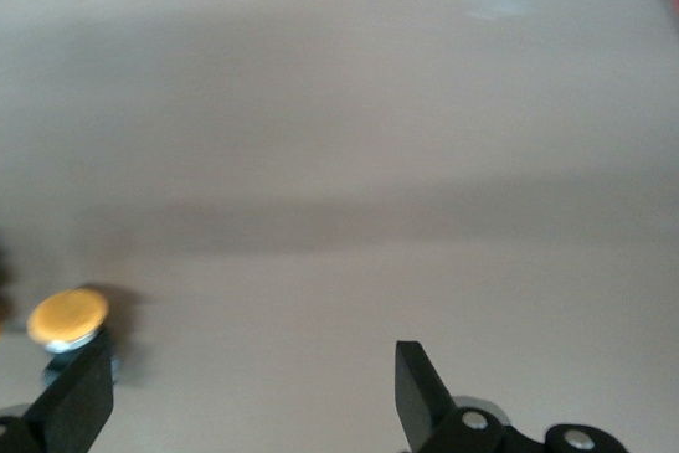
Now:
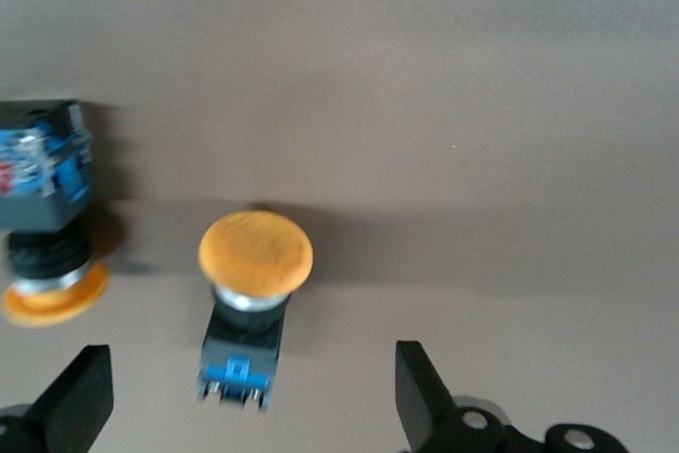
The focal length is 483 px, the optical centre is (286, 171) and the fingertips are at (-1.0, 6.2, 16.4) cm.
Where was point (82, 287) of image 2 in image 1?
out of view
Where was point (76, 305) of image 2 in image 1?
out of view
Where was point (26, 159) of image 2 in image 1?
out of view
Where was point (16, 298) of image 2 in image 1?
out of view
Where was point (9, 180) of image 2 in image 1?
out of view
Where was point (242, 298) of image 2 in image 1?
[60, 344]
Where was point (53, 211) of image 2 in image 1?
out of view
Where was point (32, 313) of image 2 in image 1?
out of view
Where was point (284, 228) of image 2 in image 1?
[88, 300]
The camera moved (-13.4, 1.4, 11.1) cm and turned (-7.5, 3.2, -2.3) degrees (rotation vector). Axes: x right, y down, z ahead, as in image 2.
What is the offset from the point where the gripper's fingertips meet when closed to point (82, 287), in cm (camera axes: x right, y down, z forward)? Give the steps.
In image 1: out of view, so can't triangulate
Estimated depth ≈ 18.6 cm
Right of the camera = (x - centre x) * depth / focal length = (82 - 286) * 18.6 / 483 = -7.9 cm
Down from the camera = (y - centre y) * depth / focal length = (287 - 171) * 18.6 / 483 = 4.5 cm
From the fingertips = (right, down, depth) - fingertips = (-7.9, 4.5, 18.6) - (-1.0, 6.2, 16.4) = (-6.9, -1.7, 2.2) cm
Between the fingers? no
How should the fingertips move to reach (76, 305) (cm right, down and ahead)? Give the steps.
In image 1: out of view, so can't triangulate
Estimated depth ≈ 18.3 cm
Right of the camera = (x - centre x) * depth / focal length = (76 - 286) * 18.3 / 483 = -8.0 cm
Down from the camera = (y - centre y) * depth / focal length = (305 - 171) * 18.3 / 483 = 5.1 cm
From the fingertips = (right, down, depth) - fingertips = (-8.0, 5.1, 18.3) - (-1.0, 6.2, 16.4) = (-7.0, -1.1, 1.9) cm
Between the fingers? no
